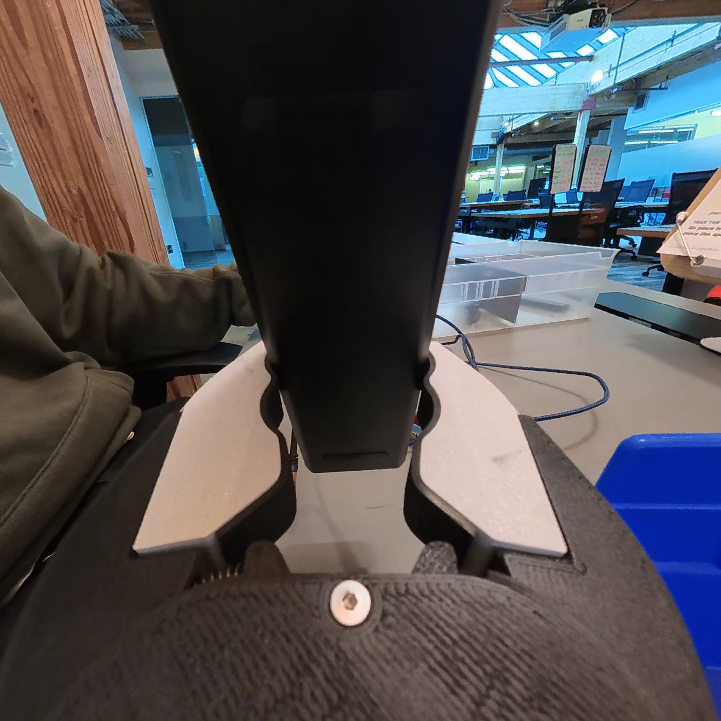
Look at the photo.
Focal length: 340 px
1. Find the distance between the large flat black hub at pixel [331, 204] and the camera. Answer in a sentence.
Relative to the camera, the large flat black hub at pixel [331, 204] sits at a depth of 7.0 cm.
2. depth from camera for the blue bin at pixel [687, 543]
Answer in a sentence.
The z-distance from the camera to the blue bin at pixel [687, 543] is 12.1 cm.
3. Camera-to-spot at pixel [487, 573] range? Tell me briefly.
The spot at pixel [487, 573] sits 6.5 cm from the camera.
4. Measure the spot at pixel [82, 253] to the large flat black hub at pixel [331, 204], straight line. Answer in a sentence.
Between the spot at pixel [82, 253] and the large flat black hub at pixel [331, 204], the distance is 45.4 cm.
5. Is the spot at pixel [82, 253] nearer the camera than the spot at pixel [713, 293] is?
yes
